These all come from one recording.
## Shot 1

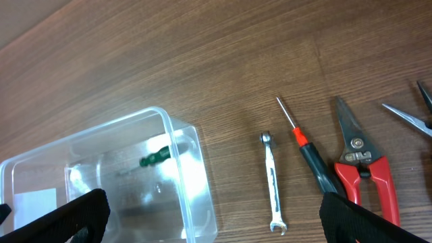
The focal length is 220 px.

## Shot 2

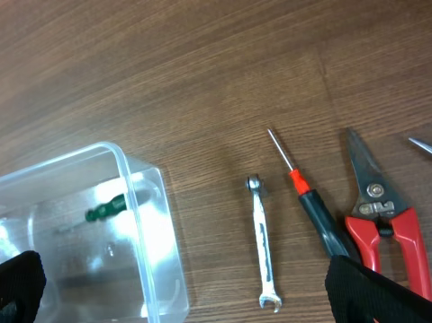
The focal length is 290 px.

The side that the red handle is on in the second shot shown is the right.
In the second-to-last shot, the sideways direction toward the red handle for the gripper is right.
